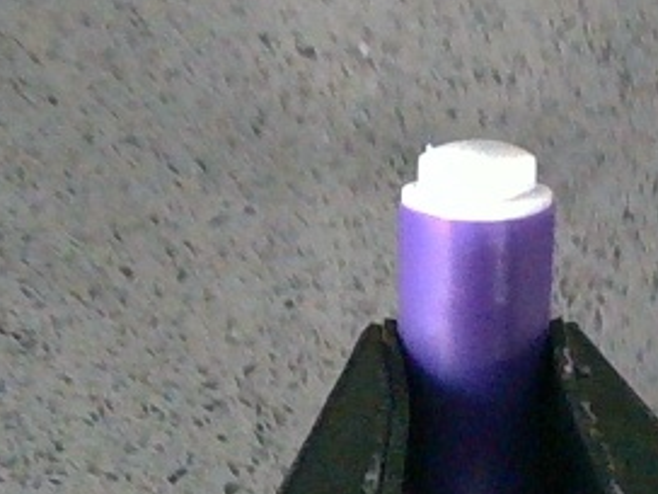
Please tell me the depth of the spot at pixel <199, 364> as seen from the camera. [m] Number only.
0.199
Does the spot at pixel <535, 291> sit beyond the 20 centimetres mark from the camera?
No.
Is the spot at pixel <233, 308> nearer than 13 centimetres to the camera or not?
No.
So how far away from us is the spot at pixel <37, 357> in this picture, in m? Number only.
0.200
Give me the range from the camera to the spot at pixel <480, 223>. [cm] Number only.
8.8
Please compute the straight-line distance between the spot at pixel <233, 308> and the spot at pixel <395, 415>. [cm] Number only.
12.0
